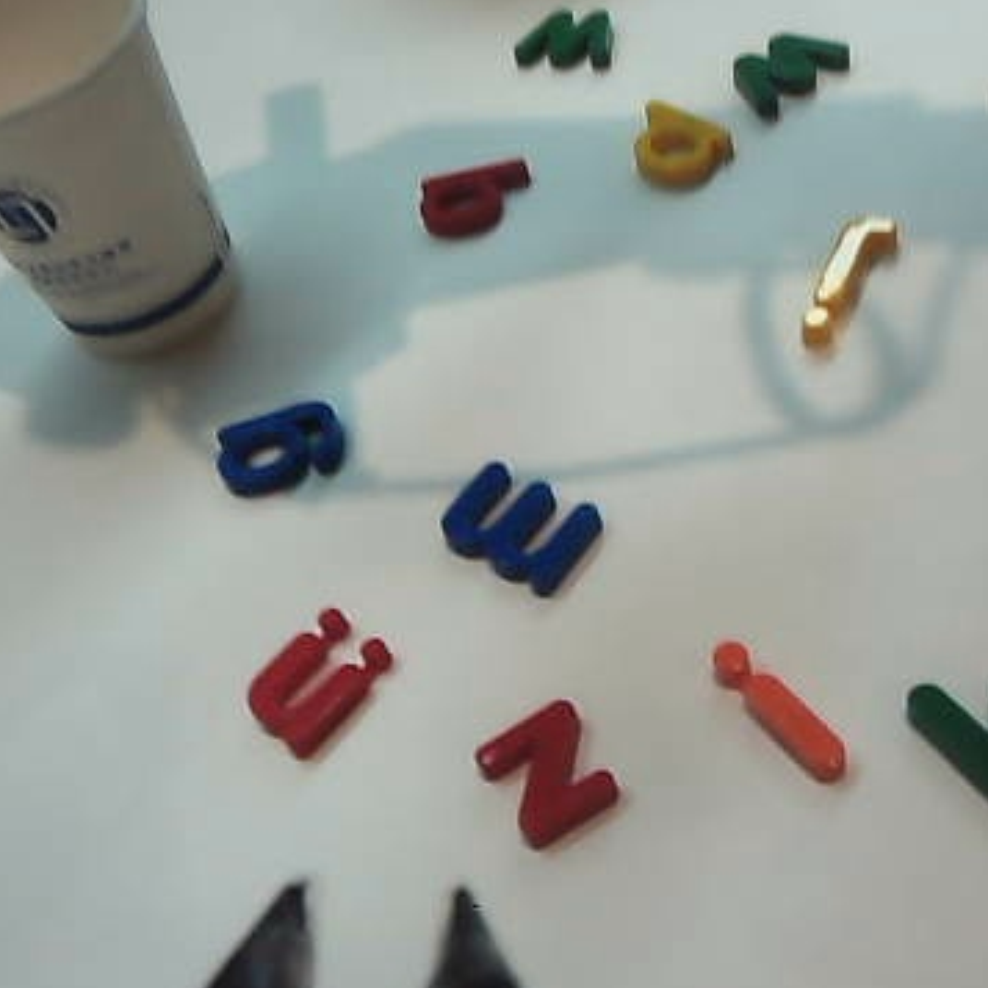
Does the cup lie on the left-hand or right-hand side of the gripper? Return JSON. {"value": "left"}
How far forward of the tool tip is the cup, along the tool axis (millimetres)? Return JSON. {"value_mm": 229}
